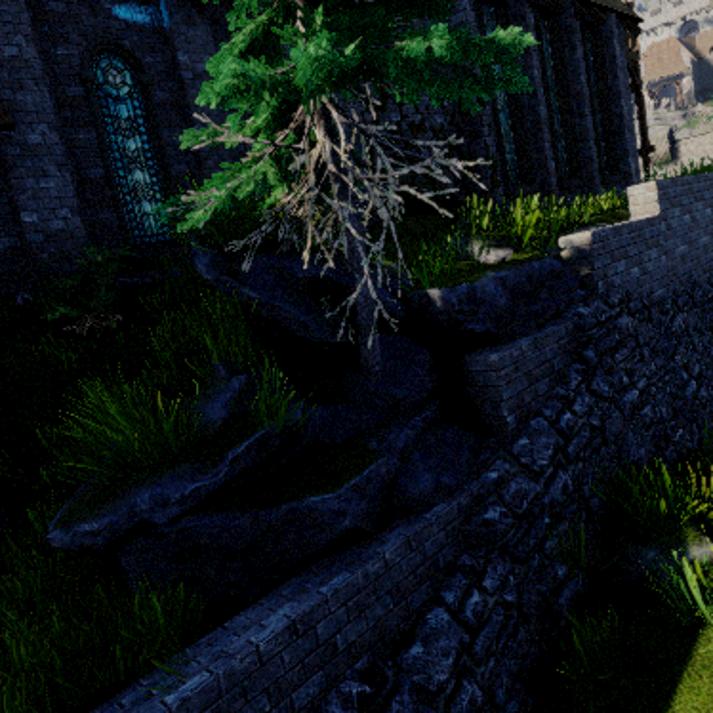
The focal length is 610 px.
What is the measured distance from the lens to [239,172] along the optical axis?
21.3ft

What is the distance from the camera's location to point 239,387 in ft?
20.1

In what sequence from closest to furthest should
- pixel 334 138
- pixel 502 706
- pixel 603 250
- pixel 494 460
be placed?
pixel 502 706
pixel 334 138
pixel 494 460
pixel 603 250

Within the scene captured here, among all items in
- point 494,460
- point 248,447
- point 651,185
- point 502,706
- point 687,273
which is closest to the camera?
point 248,447

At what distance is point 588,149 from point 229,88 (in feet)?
55.2

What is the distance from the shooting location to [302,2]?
661 centimetres

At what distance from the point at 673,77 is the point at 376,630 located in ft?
305

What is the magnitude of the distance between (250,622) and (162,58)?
11.7 m

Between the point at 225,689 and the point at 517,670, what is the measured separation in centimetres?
339

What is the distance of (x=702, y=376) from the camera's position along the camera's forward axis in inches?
457

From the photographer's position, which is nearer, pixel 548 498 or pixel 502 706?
pixel 502 706

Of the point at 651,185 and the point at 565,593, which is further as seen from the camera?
the point at 651,185

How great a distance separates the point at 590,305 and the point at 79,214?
350 inches

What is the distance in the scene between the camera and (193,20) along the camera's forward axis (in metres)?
12.8

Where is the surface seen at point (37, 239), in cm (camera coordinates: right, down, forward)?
(-558, -206, 1050)

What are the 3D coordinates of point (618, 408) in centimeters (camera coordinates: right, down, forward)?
(368, 73, 868)

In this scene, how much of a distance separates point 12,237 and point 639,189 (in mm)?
11215

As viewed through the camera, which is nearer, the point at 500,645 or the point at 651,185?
the point at 500,645

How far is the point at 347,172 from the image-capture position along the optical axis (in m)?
7.26

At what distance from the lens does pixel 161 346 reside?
836 centimetres

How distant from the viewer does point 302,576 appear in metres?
5.56

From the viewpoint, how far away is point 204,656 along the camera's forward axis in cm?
464

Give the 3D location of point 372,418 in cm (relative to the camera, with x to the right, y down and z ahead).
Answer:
(18, 70, 692)
